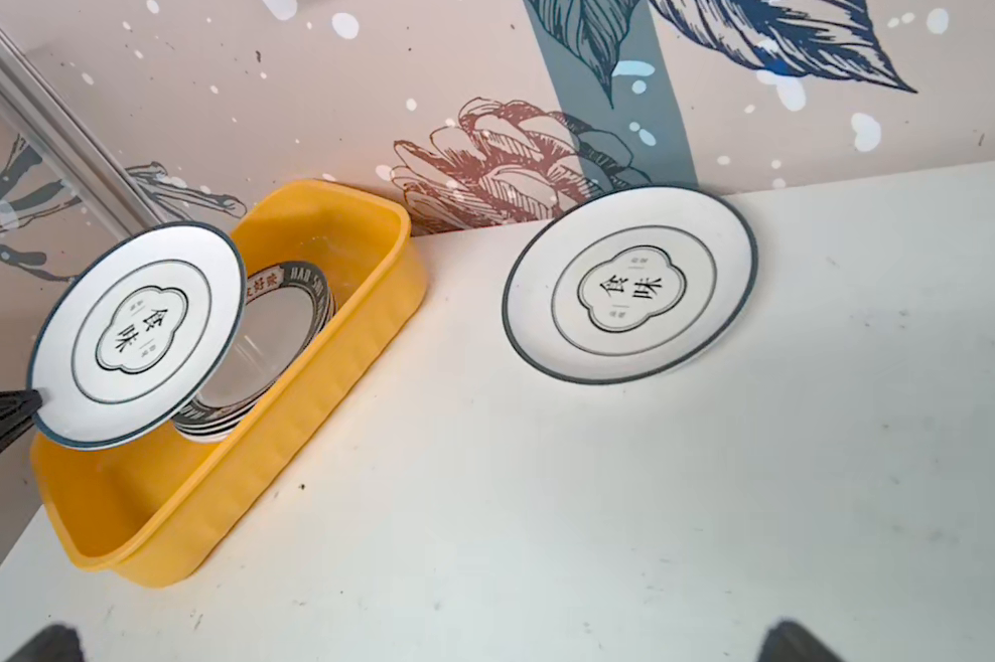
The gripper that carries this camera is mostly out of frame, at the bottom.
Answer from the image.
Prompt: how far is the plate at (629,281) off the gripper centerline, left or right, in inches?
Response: Just about 6.2 inches to the right.

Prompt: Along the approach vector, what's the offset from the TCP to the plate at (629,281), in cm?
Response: 37.5 centimetres.

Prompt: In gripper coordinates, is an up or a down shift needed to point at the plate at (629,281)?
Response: Move down.

